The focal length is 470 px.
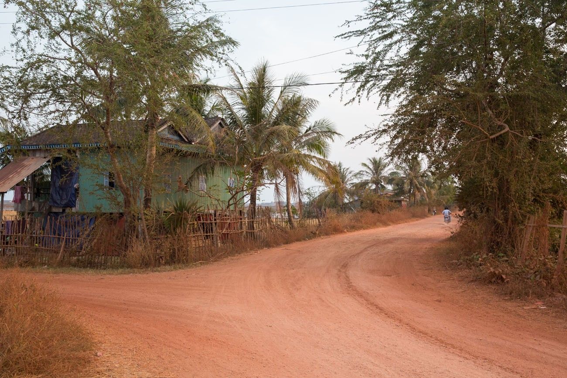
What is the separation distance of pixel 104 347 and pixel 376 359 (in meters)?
3.37

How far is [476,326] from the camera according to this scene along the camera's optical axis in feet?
22.8

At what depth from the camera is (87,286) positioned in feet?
34.7

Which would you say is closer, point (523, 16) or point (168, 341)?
point (168, 341)

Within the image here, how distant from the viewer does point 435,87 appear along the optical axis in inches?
477

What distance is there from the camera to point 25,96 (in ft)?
39.0

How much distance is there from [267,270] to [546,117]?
755 cm

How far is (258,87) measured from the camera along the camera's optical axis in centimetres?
1995

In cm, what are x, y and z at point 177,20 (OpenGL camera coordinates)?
(-295, 467, -1305)

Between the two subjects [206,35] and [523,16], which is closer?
[523,16]

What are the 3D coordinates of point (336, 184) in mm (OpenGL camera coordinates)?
(2517, 226, -22156)

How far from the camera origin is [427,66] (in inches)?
497

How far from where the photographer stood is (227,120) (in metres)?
20.3

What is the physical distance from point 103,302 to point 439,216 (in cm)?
4343

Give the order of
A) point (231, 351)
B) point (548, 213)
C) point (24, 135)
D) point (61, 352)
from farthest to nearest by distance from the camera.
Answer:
1. point (24, 135)
2. point (548, 213)
3. point (231, 351)
4. point (61, 352)

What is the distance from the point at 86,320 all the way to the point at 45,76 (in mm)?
7162

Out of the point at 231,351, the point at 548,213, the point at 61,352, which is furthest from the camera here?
the point at 548,213

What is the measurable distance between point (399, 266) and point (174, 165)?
10.4 meters

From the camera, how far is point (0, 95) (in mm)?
11633

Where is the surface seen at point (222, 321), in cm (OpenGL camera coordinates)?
(-95, -206, -730)

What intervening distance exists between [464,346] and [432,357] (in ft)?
2.18

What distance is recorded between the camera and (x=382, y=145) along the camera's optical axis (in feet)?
41.7
